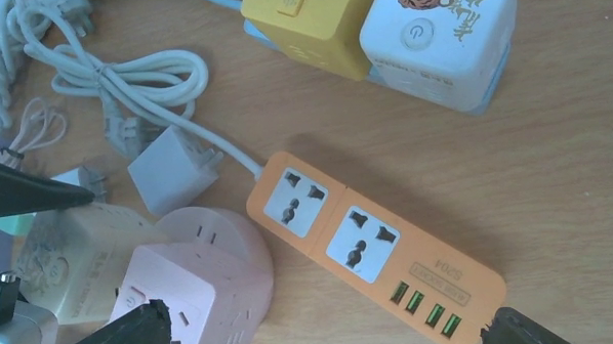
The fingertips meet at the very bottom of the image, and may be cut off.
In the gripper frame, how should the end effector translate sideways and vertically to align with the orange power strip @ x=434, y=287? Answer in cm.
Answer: Shift 5.6 cm right and 6.9 cm down.
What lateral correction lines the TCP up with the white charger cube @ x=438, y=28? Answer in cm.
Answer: Looks like 4.7 cm right.
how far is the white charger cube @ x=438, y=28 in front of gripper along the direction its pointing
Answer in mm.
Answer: Close to 113 mm.
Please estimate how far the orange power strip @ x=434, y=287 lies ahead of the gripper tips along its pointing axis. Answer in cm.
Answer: Approximately 9.8 cm.
